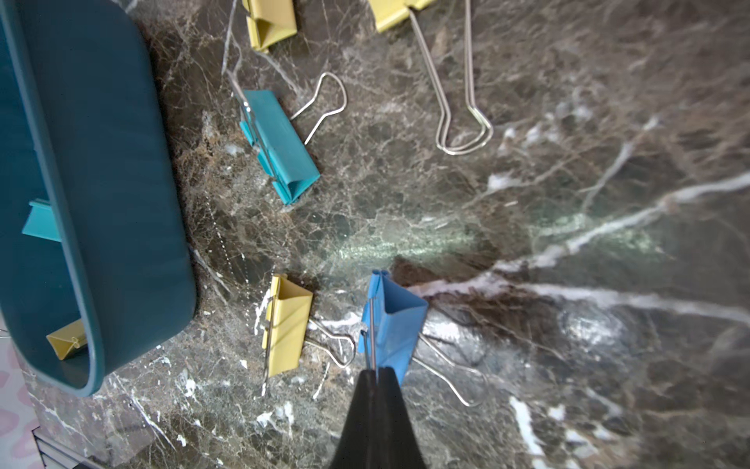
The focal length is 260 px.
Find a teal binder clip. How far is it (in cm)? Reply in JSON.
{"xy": [266, 127], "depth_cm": 12.8}
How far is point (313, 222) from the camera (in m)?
0.148
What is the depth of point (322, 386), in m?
0.167
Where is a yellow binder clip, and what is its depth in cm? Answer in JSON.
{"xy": [287, 313], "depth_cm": 14.5}
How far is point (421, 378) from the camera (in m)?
0.136
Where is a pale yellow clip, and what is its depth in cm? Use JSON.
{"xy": [66, 339], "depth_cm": 19.2}
